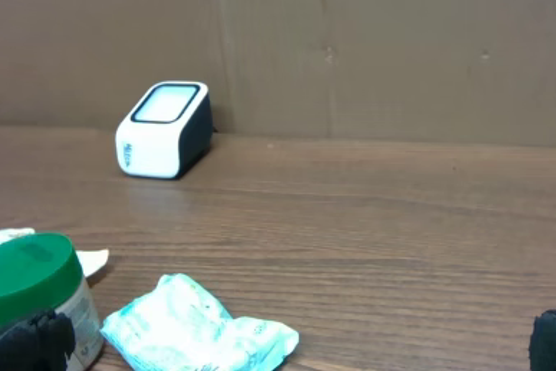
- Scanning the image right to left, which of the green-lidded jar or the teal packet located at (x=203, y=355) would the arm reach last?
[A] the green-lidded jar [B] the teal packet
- A
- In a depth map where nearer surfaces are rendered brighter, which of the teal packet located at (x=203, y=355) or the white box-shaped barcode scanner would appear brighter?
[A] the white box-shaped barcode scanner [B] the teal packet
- B
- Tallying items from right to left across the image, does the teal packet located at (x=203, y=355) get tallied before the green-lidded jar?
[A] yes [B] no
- A
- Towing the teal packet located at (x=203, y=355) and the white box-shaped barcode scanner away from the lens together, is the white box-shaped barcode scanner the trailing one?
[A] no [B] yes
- A
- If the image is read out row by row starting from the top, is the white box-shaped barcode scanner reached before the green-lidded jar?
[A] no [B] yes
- B
